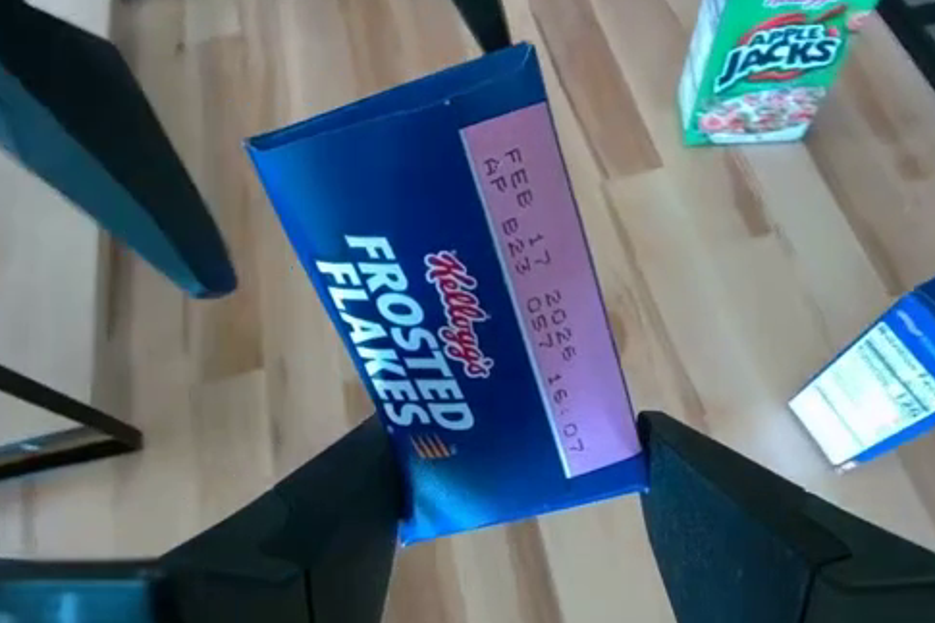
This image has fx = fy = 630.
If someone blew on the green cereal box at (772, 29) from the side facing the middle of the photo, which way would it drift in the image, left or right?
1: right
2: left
1
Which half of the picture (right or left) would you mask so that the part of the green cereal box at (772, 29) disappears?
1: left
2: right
2
